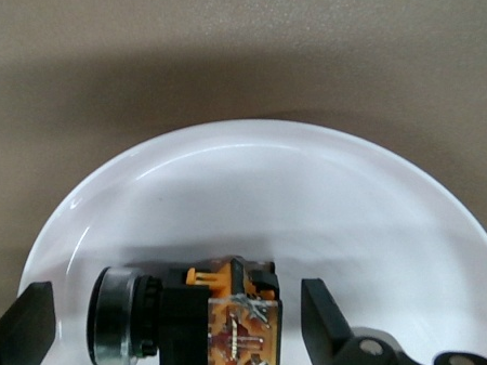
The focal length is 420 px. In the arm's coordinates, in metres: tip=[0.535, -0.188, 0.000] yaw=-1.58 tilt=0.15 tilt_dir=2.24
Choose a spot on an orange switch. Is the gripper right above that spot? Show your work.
Orange switch: pixel (186, 325)
Where the gripper would land: (177, 287)
Offset right in the picture ≈ 0.007 m
Offset up in the picture ≈ -0.001 m
Picture right, in the arm's axes = (cos(yaw), sin(yaw)) = (cos(-1.58), sin(-1.58)) = (-0.009, -1.000)
Picture up, in the arm's axes = (-sin(yaw), cos(yaw)) = (1.000, -0.009)
Move = offset right × picture right + offset up × picture up = 0.007 × (-0.009, -1.000) + (-0.001) × (1.000, -0.009) = (-0.001, -0.007) m
New position = tip + move = (0.535, -0.188) + (-0.001, -0.007) = (0.534, -0.195) m
Length of the move = √((-0.001)² + (-0.007)²) = 0.007 m
Lined up (within 0.02 m)? 0.007 < 0.02, so yes
